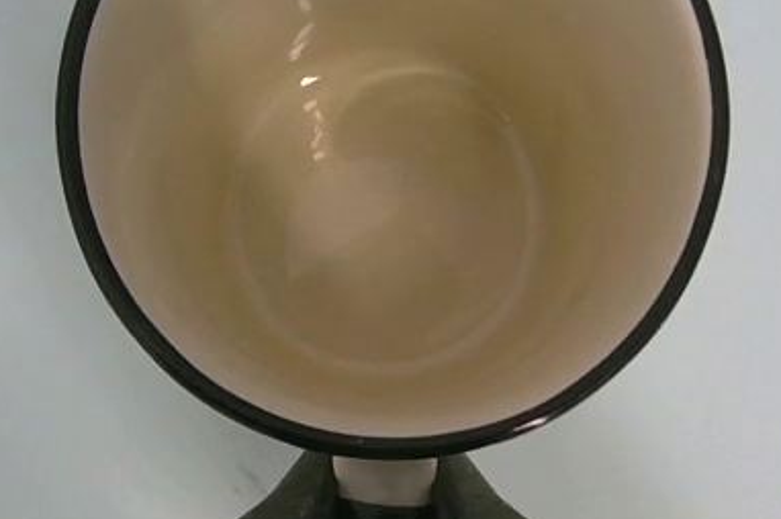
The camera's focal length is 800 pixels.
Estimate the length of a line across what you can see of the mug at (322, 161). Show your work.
Actual size ≈ 8.6 cm
Edges: (62, 161), (724, 161)
Apparent size = 724 − 62 = 662 px
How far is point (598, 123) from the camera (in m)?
0.127
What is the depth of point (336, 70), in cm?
14.1
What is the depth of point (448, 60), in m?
0.141
